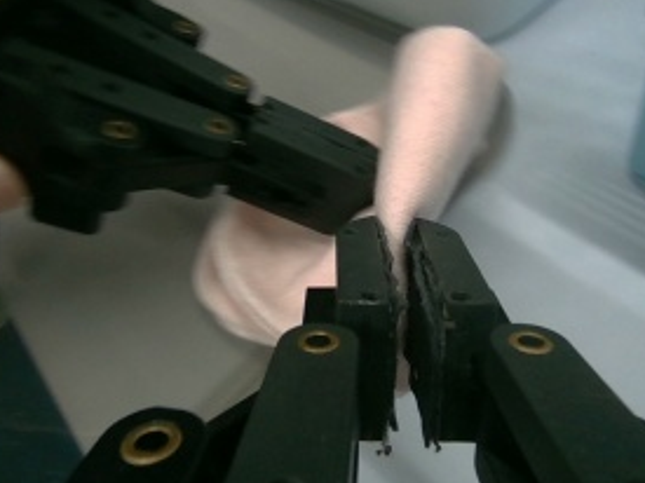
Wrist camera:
Point (48, 362) is how far from the camera? Use meters. Format: JSON
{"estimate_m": 0.17}
Find the distance between point (610, 92) and the camera. Use meters. Format: JSON
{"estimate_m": 0.17}
I'd like the distance from the camera to point (26, 402). Use meters. Format: JSON
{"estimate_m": 0.16}
Is point (80, 109) located more distant from the camera compared to point (594, 322)? Format: JSON
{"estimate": false}
Estimate, in the real 3D scene, the distance from point (453, 418) to point (622, 172). Use meters. Format: JSON
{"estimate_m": 0.12}
Depth-wise, which is further back, point (622, 172) or point (453, 418)? Format: JSON
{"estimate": "point (622, 172)"}
